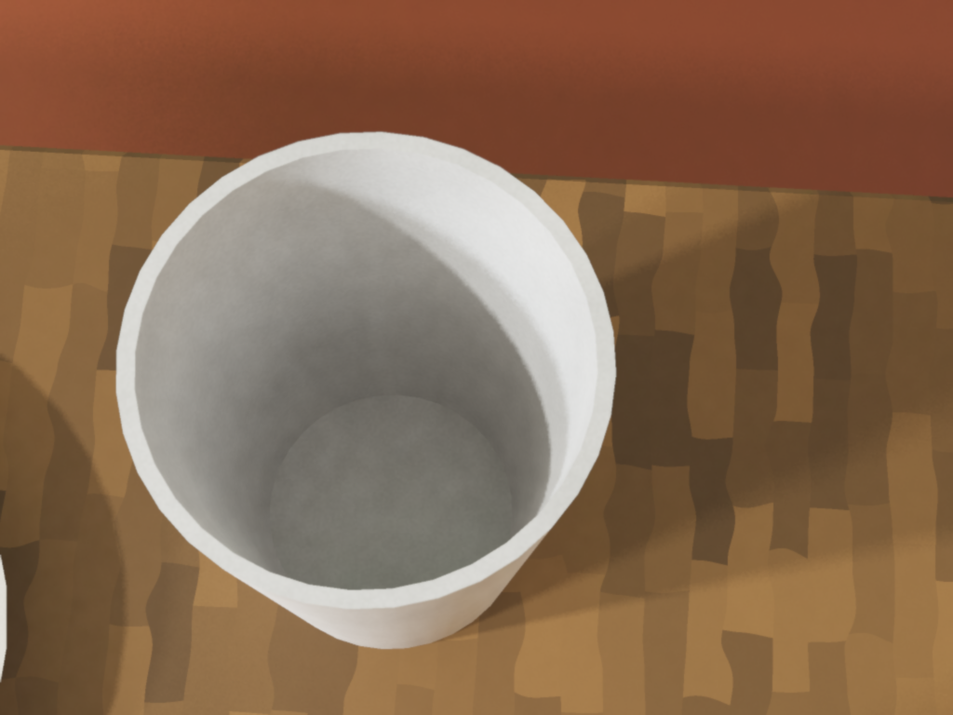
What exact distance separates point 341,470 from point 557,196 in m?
0.080

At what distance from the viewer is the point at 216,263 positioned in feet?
1.202

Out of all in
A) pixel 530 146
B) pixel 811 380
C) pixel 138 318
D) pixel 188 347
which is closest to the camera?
pixel 138 318

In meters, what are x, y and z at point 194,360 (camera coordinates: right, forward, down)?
(-0.051, 0.377, 0.001)

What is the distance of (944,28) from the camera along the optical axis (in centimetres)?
120.8

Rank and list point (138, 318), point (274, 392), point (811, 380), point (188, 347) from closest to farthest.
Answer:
point (138, 318), point (188, 347), point (274, 392), point (811, 380)

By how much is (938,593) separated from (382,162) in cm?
16.4

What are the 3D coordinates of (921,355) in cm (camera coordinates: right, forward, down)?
(9.8, 45.9, -0.1)

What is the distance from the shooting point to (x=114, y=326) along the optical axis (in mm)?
461

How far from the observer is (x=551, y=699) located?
43.6 centimetres

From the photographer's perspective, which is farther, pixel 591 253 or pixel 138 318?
pixel 591 253

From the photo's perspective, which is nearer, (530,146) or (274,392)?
(274,392)

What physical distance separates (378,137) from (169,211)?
0.125 m

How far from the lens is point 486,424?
0.442 metres

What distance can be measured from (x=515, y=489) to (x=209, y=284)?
0.098 m

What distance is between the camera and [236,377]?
1.317 ft

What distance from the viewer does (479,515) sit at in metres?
0.444

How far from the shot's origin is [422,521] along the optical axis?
443 millimetres

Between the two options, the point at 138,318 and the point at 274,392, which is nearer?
the point at 138,318

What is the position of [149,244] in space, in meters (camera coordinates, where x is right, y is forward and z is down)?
(-0.073, 0.467, -0.025)

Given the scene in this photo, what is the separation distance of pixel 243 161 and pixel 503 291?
0.111m

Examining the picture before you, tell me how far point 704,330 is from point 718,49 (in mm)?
768

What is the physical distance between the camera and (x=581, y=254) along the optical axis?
1.146 feet
